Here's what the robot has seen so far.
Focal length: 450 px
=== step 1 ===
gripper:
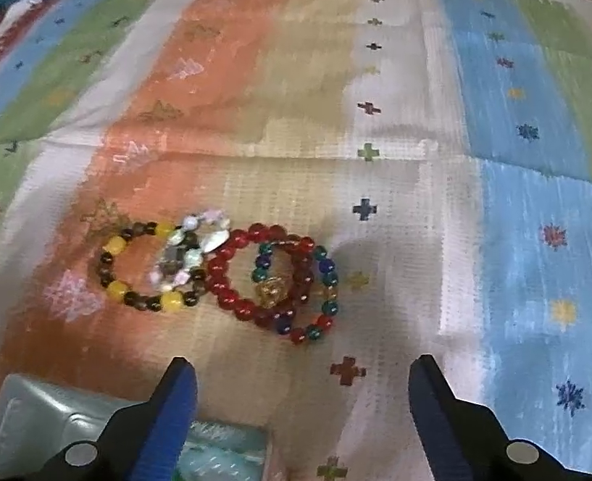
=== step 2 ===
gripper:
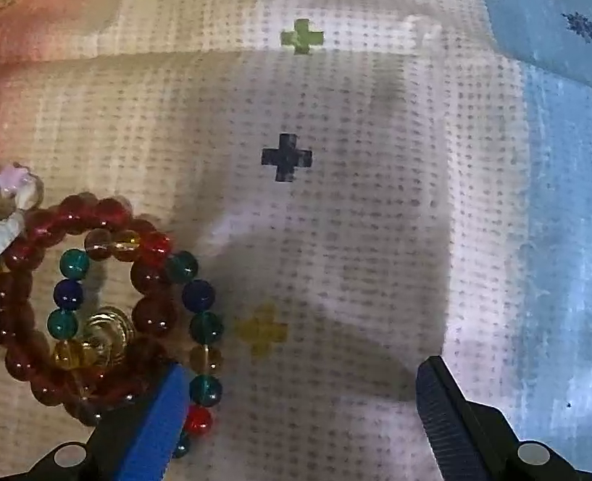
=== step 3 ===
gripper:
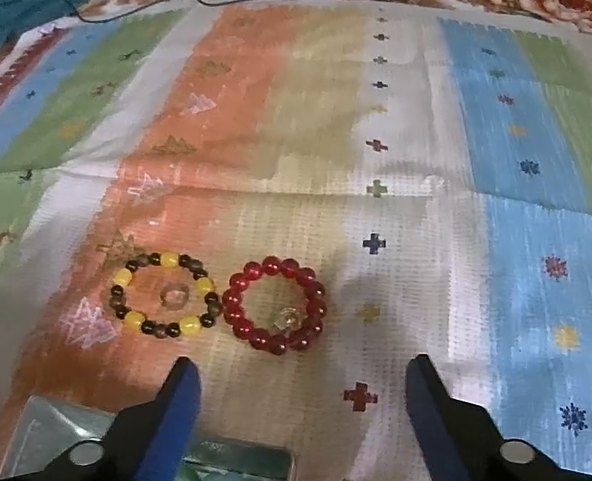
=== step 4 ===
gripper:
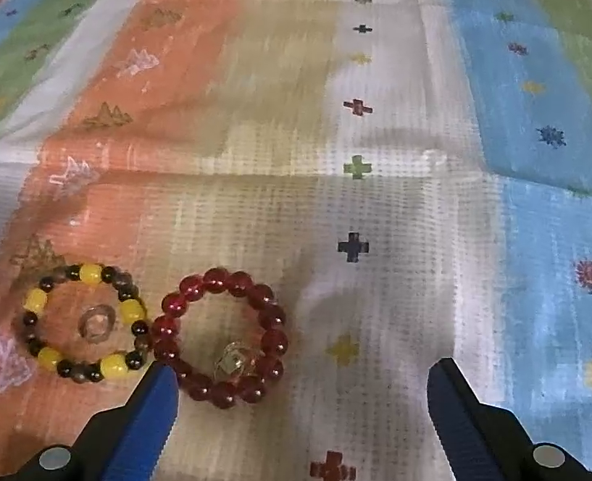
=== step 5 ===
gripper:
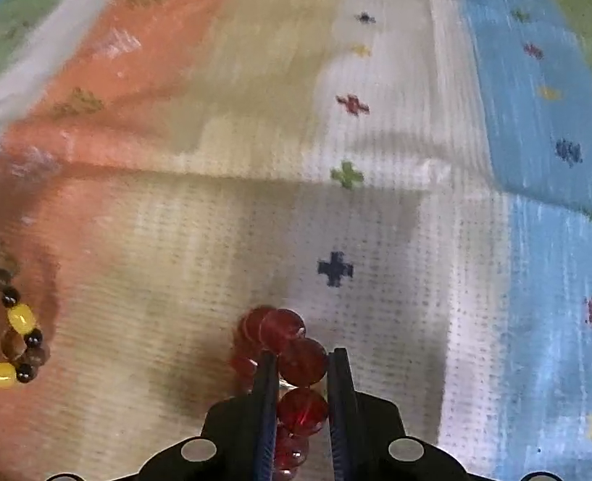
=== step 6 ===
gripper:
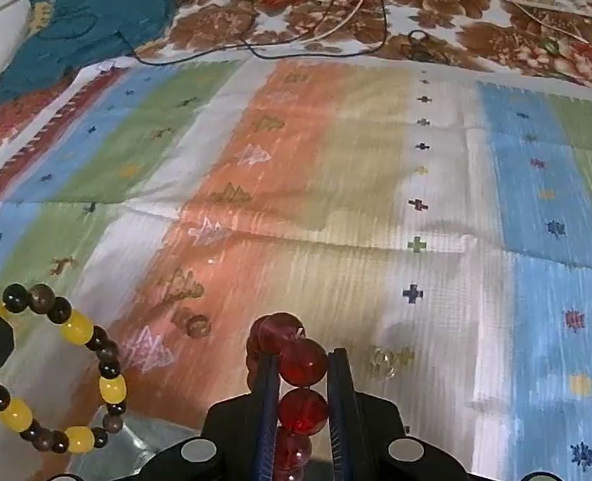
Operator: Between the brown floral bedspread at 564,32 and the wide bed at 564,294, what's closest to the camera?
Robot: The wide bed
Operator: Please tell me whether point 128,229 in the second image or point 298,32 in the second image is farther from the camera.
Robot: Point 298,32 in the second image
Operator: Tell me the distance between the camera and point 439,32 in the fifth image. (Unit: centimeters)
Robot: About 30.6 cm
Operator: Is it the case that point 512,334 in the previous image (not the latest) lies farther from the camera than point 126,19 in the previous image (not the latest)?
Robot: No
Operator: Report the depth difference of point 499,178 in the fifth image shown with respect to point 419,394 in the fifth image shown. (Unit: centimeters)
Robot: About 5.9 cm
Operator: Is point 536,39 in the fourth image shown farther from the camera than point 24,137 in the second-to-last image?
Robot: Yes
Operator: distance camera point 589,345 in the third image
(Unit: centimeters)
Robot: About 25.1 cm
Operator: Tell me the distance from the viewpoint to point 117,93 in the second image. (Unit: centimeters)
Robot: About 15.5 cm
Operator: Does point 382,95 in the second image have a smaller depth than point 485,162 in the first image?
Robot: Yes
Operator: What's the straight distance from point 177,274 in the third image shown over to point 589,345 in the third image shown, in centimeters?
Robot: About 29.6 cm
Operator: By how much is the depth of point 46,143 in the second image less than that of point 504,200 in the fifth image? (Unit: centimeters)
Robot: 6.4 cm
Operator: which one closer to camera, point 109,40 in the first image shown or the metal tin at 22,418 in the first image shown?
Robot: The metal tin at 22,418 in the first image shown
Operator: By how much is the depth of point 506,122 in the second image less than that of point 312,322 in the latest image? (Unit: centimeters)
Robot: 19.1 cm
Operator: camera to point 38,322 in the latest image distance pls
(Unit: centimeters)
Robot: About 34.5 cm
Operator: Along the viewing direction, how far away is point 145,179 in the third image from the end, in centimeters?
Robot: About 27.3 cm
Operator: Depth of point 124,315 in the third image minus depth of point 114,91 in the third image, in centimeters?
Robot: About -19.7 cm
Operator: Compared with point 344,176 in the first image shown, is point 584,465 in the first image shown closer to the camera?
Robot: Yes
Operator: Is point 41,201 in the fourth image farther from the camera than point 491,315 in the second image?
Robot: Yes
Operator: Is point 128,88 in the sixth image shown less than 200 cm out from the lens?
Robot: Yes
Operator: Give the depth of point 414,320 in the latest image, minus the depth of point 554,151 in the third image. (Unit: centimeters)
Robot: -5.0 cm
